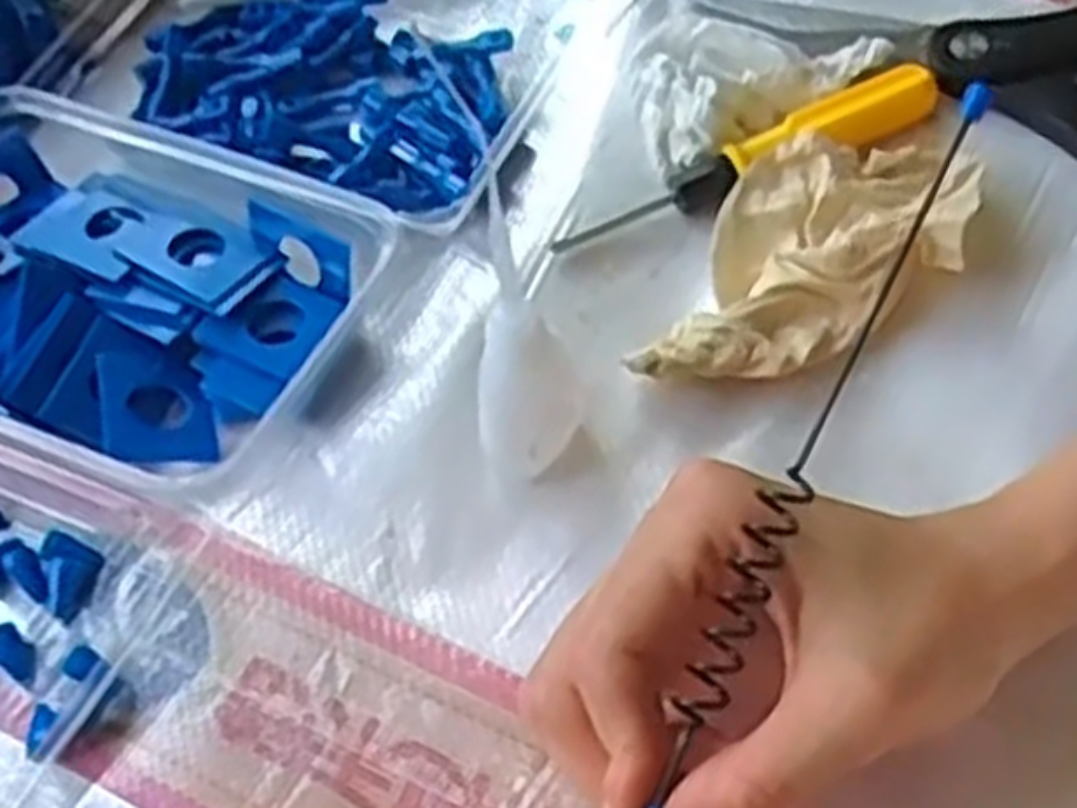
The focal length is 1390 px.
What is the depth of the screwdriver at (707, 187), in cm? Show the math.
Opposite edges: (551, 245), (937, 82)
Actual size parallel to the image plane ≈ 14.1 cm
Size in the image = √((937 − 551)² + (245 − 82)²) = 419 px
Distance = focal length × actual size ÷ size in the image = 1390 × 14.1 ÷ 419 = 46.8 cm
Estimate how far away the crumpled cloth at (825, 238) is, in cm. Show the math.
Opposite edges: (642, 375), (970, 152)
Actual size parallel to the image plane ≈ 12.6 cm
Size in the image = √((970 − 642)² + (375 − 152)²) = 397 px
Distance = focal length × actual size ÷ size in the image = 1390 × 12.6 ÷ 397 = 44.1 cm
